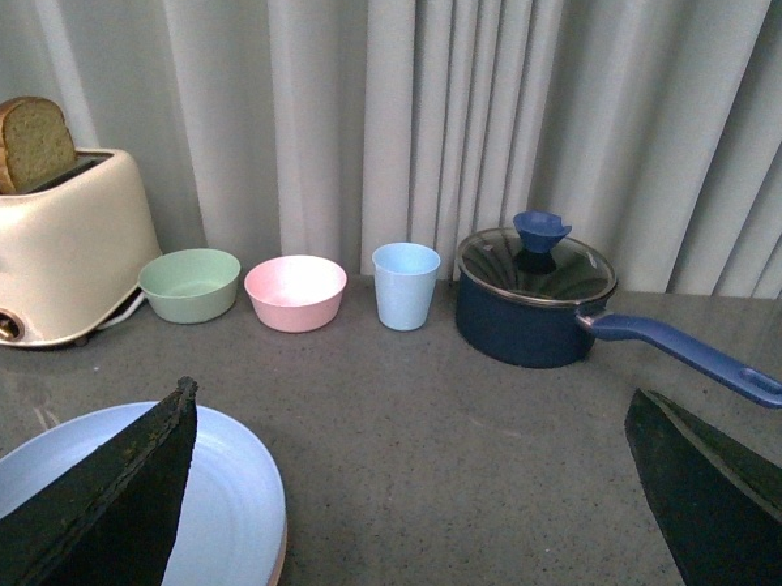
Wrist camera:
Q: To aim straight at the light blue plate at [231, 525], how far up or down in the gripper's frame should the gripper travel?
Options: 259 millimeters down | 259 millimeters up
A: 259 millimeters down
Q: Must the jaws be moved left so they line up with the light blue plate?
Options: Yes | No
A: Yes
Q: Along the tool's pointing axis, how far past the tip is the light blue plate?
Options: 93 millimeters | 156 millimeters
A: 156 millimeters
